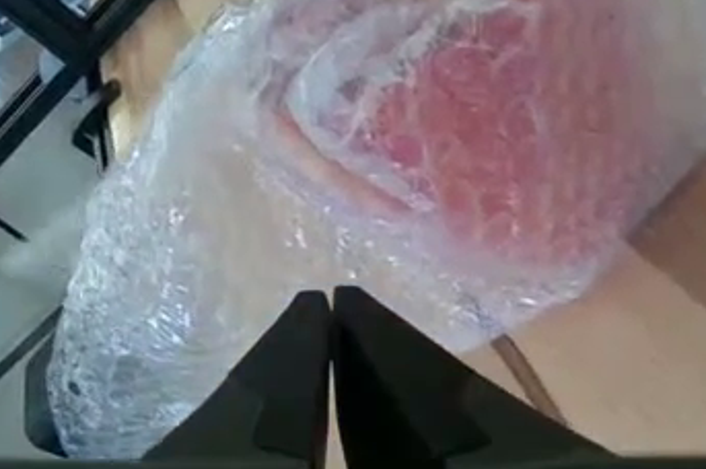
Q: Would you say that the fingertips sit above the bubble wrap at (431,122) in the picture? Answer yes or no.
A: no
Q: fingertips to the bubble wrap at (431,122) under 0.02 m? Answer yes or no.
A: no
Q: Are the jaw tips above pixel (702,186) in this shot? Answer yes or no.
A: no
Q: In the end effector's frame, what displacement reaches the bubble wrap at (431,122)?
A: right: 0.018 m, then up: 0.027 m, then forward: 0.027 m
